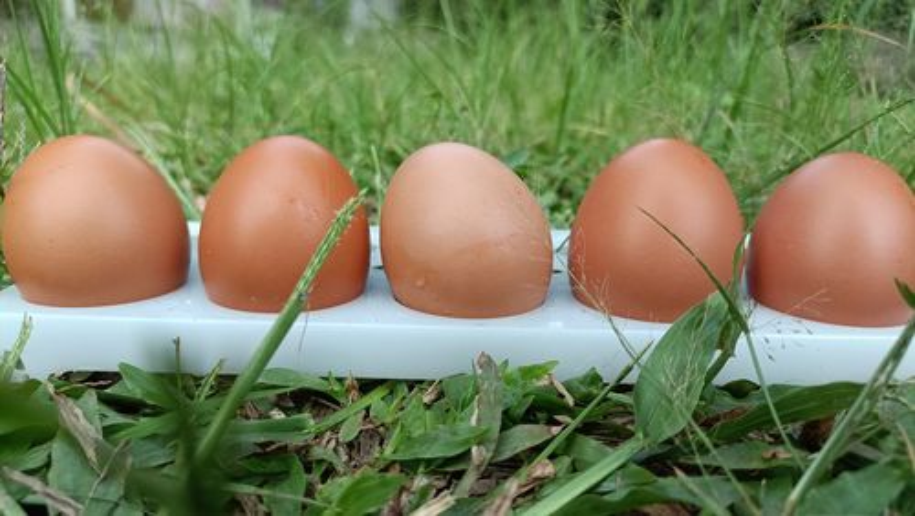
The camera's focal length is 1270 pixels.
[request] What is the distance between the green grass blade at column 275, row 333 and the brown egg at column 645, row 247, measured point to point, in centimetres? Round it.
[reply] 13 cm.
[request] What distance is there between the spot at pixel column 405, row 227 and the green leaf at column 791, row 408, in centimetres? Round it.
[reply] 12 cm.
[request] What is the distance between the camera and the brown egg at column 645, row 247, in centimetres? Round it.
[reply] 35 cm.
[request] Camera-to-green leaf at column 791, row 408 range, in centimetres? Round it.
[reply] 31 cm.
